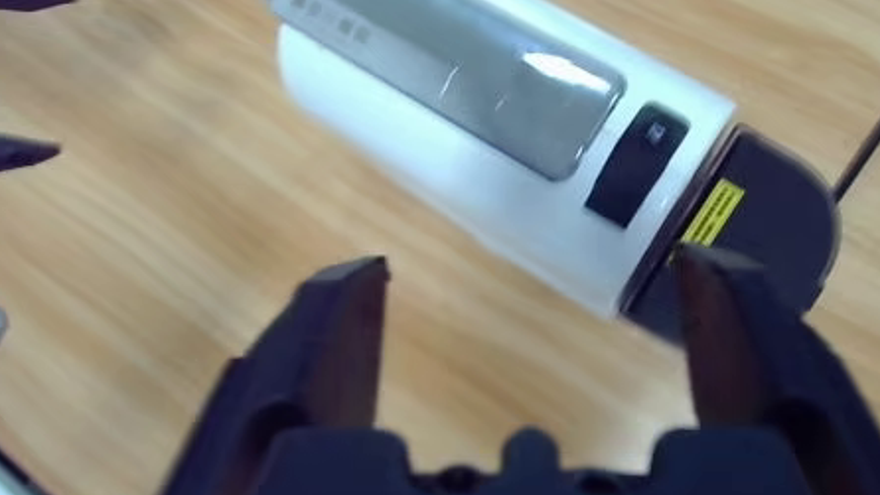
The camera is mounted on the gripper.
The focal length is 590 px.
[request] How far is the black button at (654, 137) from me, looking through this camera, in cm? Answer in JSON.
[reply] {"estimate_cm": 22.6}
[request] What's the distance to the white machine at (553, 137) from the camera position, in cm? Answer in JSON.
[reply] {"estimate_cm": 23.3}
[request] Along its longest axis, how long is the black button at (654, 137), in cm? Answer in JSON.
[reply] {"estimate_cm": 4.7}
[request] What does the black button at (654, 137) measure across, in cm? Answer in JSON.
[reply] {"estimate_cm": 2.0}
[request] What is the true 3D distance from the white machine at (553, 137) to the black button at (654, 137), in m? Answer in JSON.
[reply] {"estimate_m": 0.039}
